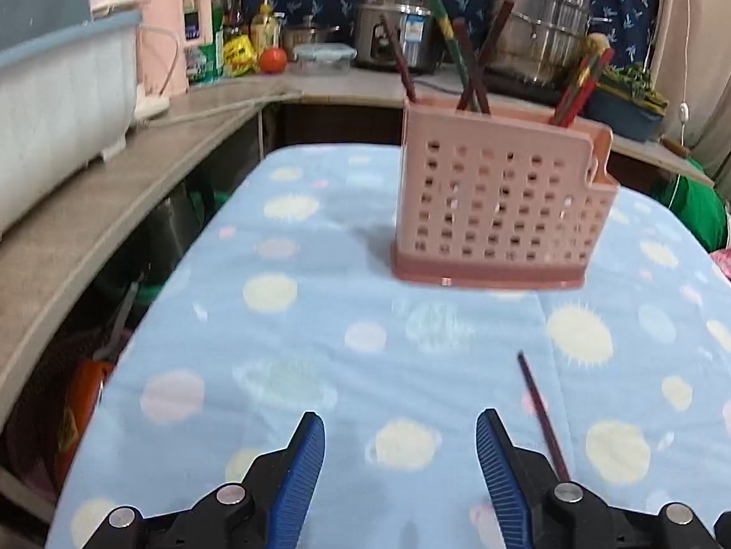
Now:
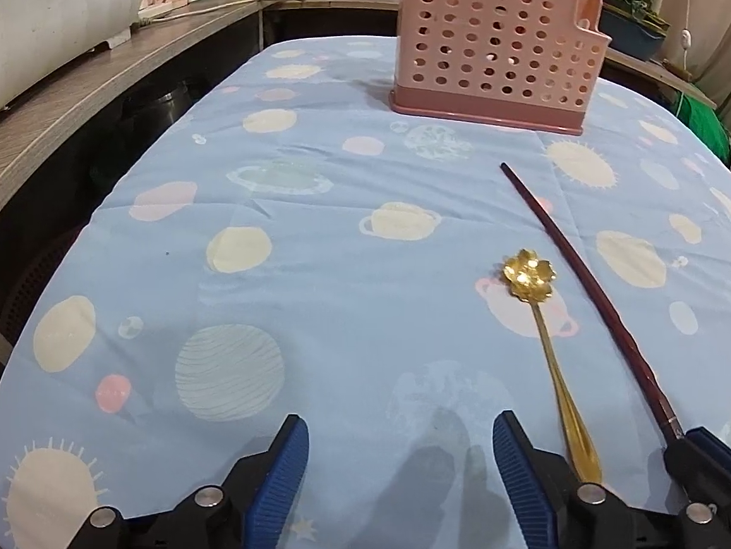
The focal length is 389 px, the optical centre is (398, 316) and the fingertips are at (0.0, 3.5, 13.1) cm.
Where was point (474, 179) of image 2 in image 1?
[474, 380]
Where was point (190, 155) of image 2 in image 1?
[194, 333]
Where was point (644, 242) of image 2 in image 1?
[633, 428]
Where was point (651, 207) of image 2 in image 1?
[644, 374]
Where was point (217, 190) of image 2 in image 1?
[224, 391]
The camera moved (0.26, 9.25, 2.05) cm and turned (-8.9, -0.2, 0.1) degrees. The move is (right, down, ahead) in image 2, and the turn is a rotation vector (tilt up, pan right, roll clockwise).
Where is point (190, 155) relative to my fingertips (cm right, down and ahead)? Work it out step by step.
In image 1: (194, 333)
Lens distortion: too large to triangulate
Depth by eye ≈ 24.2 cm
Right of the camera ≈ -15.5 cm
Down from the camera ≈ -12.0 cm
From the fingertips = (right, down, depth) - fingertips = (-15.5, -12.0, 24.2) - (0.0, 3.5, 13.1) = (-15.5, -15.5, 11.1) cm
Between the fingers? no
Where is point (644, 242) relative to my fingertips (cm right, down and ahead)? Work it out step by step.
In image 1: (633, 428)
Lens distortion: too large to triangulate
Depth by eye ≈ 22.3 cm
Right of the camera ≈ 16.8 cm
Down from the camera ≈ -5.0 cm
From the fingertips = (right, down, depth) - fingertips = (16.8, -5.0, 22.3) - (0.0, 3.5, 13.1) = (16.8, -8.5, 9.2) cm
Between the fingers? no
